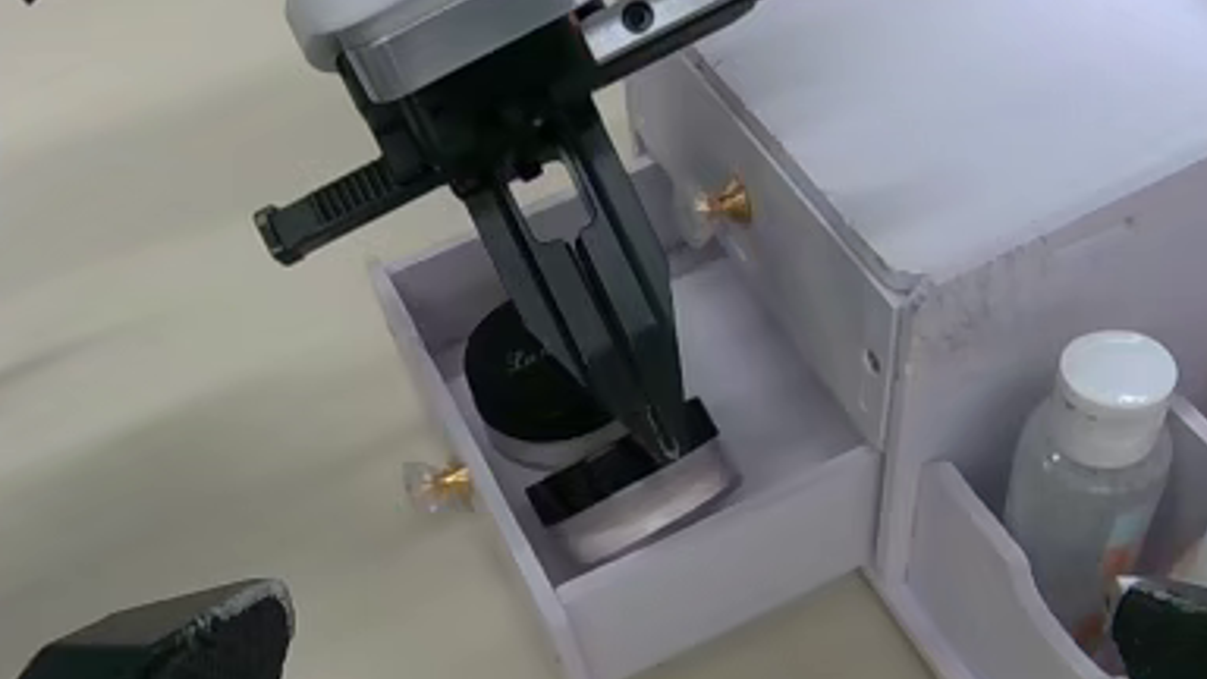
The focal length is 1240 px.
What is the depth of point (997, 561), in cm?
28.3
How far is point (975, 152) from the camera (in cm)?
28.0
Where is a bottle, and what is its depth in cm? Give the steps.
Location: (1092, 451)
Opposite edges: (1016, 455), (1155, 507)
Size in pixels = sqrt((1155 - 1016)**2 + (507 - 455)**2) = 148 px
Physical size ~ 3.2 cm
Distance from the camera = focal length * physical size / size in pixels = 1240 * 3.2 / 148 = 26.8 cm
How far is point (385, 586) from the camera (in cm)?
36.7
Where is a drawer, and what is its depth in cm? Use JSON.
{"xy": [793, 529], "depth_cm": 32.1}
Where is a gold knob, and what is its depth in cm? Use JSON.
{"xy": [730, 205], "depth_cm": 31.6}
